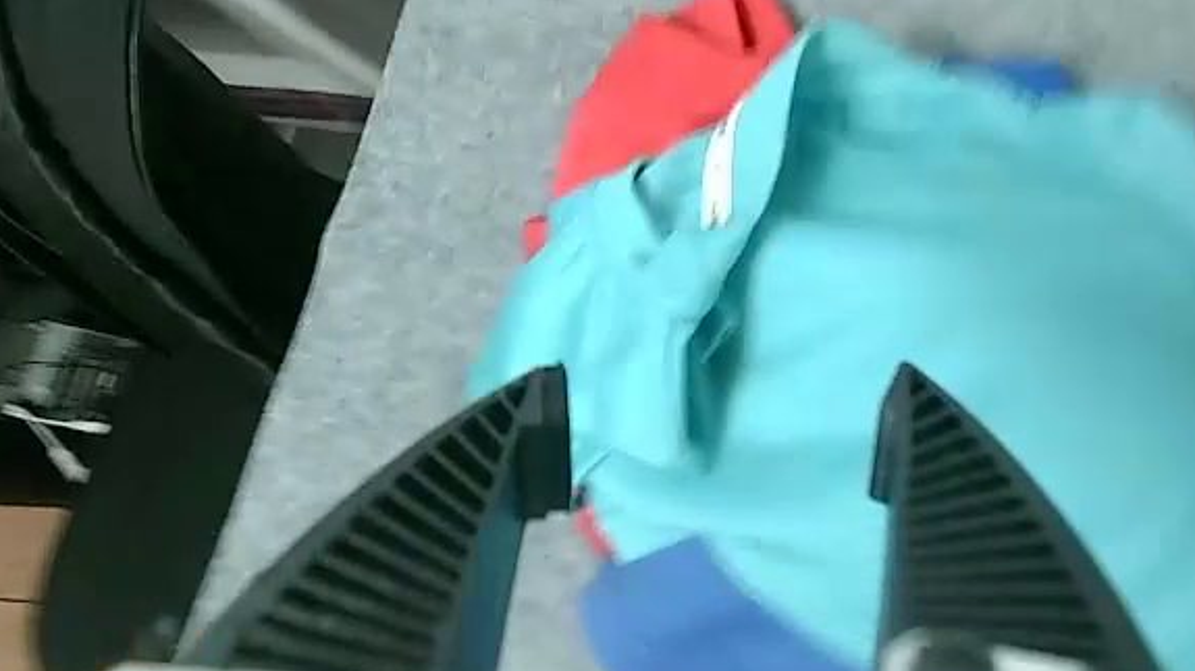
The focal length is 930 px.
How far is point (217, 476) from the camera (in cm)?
74.5
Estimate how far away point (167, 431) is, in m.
0.786
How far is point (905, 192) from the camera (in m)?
0.258
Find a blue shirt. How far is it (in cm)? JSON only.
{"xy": [670, 636], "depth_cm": 28.6}
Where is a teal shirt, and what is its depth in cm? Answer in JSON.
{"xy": [1002, 296], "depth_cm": 22.8}
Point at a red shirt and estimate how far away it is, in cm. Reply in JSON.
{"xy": [661, 86], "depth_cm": 36.1}
